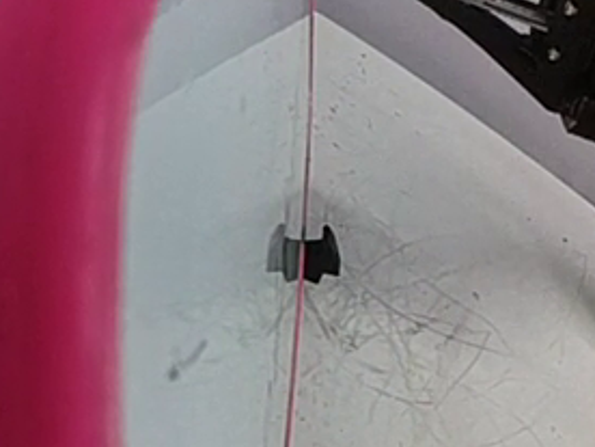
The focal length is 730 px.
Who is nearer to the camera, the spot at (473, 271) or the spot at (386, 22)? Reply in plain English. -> That would be the spot at (473, 271).
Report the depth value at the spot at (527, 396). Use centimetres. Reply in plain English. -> Somewhere near 46.6 cm.
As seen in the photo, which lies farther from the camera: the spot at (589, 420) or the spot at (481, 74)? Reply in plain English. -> My answer is the spot at (481, 74).
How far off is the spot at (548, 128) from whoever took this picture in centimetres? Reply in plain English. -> I'd say 67.6 cm.
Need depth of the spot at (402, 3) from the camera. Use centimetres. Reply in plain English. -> About 67.1 cm from the camera.
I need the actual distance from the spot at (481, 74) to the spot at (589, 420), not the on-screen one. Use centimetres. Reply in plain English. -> Approximately 33.8 cm.
